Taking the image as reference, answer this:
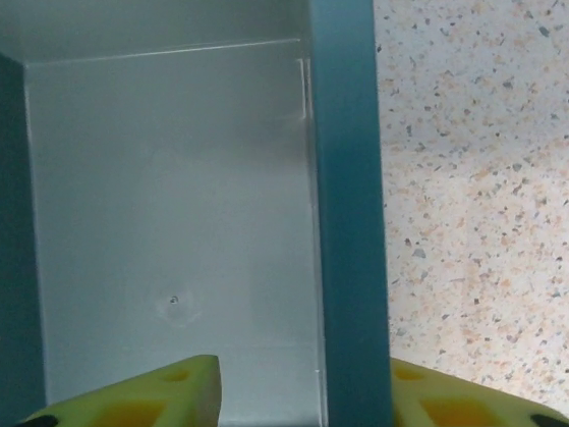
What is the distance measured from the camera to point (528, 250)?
16.9cm

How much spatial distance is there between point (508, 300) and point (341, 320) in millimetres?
142

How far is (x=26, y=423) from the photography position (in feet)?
0.20

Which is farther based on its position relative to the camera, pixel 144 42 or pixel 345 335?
pixel 144 42

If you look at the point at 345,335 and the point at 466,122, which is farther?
the point at 466,122

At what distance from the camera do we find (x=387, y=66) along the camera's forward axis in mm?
175

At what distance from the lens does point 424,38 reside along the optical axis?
17.4 cm

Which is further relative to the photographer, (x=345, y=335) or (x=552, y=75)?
(x=552, y=75)

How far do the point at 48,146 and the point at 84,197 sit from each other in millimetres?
29

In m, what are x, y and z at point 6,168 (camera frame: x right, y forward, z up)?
(-0.118, 0.167, 0.019)

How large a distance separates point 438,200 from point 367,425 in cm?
13.0

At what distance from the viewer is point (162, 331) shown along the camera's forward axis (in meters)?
0.18

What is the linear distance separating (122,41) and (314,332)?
0.494 ft

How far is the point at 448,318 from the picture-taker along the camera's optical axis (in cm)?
17.2

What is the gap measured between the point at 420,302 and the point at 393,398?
11.4 centimetres

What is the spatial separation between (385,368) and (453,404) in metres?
0.02

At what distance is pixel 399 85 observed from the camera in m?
0.17

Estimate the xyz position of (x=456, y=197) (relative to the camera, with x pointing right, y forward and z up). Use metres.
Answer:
(0.074, 0.172, 0.007)

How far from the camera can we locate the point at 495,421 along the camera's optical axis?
0.203 ft

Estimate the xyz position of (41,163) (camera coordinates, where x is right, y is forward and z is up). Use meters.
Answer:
(-0.113, 0.184, 0.023)

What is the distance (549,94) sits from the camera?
6.66 inches
